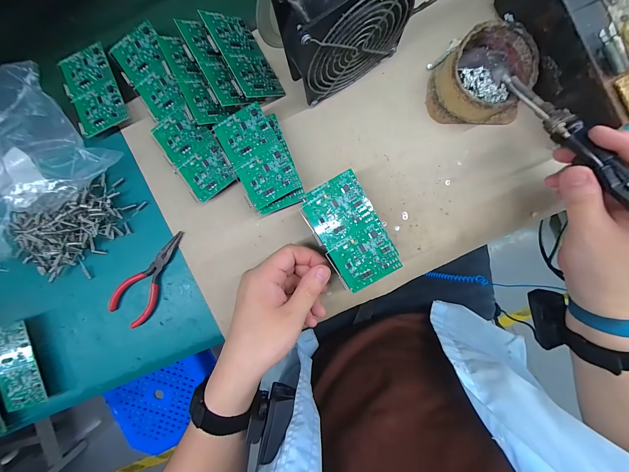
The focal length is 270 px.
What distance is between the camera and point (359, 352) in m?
0.360

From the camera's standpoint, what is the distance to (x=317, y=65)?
241mm

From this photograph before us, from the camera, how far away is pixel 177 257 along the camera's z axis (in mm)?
330

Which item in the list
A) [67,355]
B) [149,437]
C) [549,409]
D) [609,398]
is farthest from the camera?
[149,437]

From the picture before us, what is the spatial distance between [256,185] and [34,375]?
0.362 meters

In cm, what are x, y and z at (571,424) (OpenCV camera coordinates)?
(21.9, 16.0, 22.9)

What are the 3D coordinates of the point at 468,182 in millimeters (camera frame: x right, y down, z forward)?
(175, -61, 308)

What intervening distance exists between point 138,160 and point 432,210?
1.154 feet

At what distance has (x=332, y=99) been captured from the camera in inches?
12.34

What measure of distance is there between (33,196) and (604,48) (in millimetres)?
553

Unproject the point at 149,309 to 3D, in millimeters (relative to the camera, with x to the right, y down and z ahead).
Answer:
(-202, 90, 330)

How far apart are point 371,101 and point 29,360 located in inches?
20.56

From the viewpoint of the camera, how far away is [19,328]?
0.324 m

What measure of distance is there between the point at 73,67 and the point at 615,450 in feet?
2.066

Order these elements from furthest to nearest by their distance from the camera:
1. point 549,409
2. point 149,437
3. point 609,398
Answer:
point 149,437
point 609,398
point 549,409

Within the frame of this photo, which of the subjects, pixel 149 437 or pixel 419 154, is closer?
pixel 419 154

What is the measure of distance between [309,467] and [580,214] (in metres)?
0.315

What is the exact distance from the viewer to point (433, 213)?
31.2cm

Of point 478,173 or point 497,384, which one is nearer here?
point 497,384

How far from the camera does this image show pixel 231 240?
324 mm

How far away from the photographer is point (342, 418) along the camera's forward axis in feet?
0.906

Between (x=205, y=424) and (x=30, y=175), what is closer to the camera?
(x=205, y=424)

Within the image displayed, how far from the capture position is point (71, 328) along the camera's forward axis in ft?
1.134
